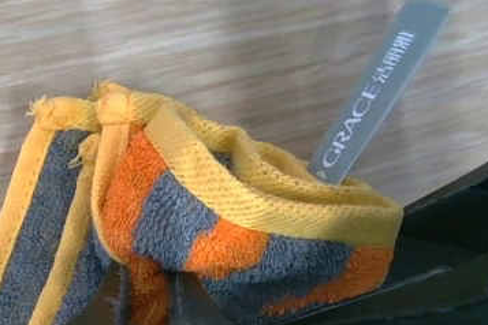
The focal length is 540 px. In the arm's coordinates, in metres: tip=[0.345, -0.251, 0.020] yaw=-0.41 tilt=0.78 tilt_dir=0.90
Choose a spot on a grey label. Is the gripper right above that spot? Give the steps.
Grey label: at (414, 30)
Spot straight below the gripper: (142, 265)
Gap right in the image ≈ 0.060 m
Gap up in the image ≈ 0.064 m
Image right, in the arm's axes = (cos(yaw), sin(yaw)) = (cos(-0.41), sin(-0.41)) = (0.917, -0.399)
Image up, in the arm's axes = (-sin(yaw), cos(yaw)) = (0.399, 0.917)
Move = gap right × image right + gap up × image up = 0.060 × (0.917, -0.399) + 0.064 × (0.399, 0.917) = (0.081, 0.035) m
New position = tip + move = (0.345, -0.251) + (0.081, 0.035) = (0.426, -0.216) m
Length of the move = √(0.081² + 0.035²) = 0.088 m
Lined up (within 0.02 m)? 0.088 ≥ 0.02, so no
